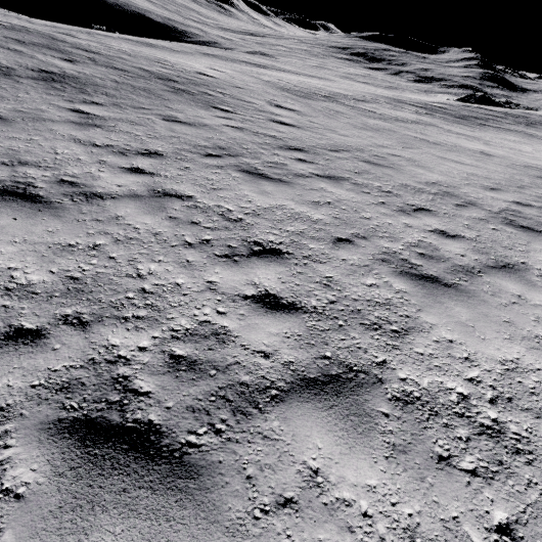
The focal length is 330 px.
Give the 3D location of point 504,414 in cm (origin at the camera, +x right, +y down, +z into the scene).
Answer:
(211, 129, 281)

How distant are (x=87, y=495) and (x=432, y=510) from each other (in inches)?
87.8

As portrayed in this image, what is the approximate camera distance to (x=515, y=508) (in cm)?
219

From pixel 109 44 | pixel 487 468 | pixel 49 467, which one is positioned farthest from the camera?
pixel 109 44

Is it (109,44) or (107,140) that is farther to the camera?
(109,44)

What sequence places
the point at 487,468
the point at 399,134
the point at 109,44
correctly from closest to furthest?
the point at 487,468, the point at 399,134, the point at 109,44

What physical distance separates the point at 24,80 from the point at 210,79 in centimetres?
866

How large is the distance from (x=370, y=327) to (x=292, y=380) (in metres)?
1.21

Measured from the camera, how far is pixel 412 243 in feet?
17.9

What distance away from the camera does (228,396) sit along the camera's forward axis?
2.68 m

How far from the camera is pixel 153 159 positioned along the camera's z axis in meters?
6.86

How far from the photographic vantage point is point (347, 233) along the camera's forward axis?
17.7 feet

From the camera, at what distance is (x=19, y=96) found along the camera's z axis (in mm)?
8710

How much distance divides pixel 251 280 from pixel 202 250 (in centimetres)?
86

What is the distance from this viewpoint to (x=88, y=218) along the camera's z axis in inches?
181

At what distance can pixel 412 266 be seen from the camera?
4831 millimetres

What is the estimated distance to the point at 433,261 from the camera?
5.05 metres

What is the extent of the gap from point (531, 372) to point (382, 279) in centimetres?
190

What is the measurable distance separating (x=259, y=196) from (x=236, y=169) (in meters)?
1.44

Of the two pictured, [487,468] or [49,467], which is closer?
[49,467]

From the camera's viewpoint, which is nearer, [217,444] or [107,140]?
[217,444]

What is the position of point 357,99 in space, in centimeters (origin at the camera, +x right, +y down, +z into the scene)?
(575, -1128, 2157)

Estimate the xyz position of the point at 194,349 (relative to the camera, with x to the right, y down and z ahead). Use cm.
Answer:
(-69, 72, 302)
